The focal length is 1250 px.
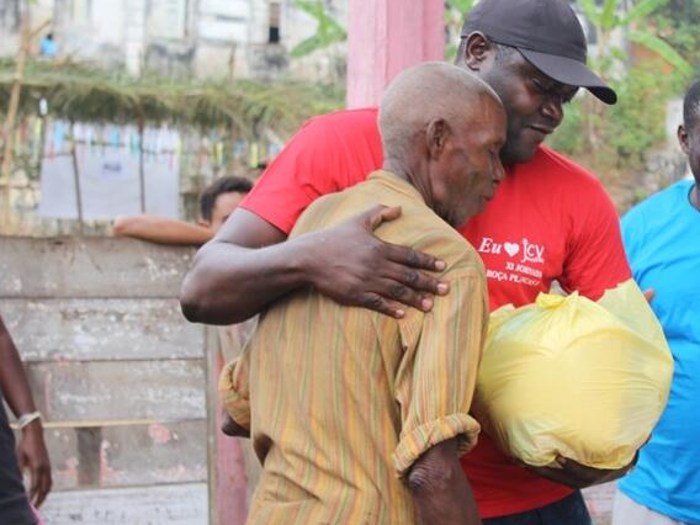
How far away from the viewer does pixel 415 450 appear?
6.32 ft

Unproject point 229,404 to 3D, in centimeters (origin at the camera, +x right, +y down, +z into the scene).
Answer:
(-23, 27, 236)

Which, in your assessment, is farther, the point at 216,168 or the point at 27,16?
the point at 27,16

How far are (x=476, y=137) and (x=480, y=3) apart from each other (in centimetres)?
68

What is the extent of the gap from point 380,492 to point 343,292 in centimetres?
33

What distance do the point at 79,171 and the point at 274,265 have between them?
15249 millimetres

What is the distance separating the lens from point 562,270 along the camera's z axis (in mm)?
2685

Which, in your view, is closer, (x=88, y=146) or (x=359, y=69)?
(x=359, y=69)

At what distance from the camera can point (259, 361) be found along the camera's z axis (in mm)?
2152

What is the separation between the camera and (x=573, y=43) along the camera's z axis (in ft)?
8.48

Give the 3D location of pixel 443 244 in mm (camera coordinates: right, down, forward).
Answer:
(153, -29, 2050)

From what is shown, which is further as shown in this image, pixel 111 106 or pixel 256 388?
pixel 111 106

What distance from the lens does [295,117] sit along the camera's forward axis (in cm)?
1581

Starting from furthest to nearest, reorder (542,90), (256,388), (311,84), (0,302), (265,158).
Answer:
(311,84)
(265,158)
(0,302)
(542,90)
(256,388)

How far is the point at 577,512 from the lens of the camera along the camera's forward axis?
271 cm

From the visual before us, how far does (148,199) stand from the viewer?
17422 millimetres

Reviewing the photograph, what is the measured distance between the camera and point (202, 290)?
7.29 feet

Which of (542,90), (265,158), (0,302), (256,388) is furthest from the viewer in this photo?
(265,158)

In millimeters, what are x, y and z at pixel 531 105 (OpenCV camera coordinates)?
(374, -323, 2561)

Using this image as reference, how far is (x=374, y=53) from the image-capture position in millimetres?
3942

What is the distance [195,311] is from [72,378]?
9.10 feet

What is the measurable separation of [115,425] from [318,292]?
2.98 m

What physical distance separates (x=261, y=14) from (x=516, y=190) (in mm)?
22301
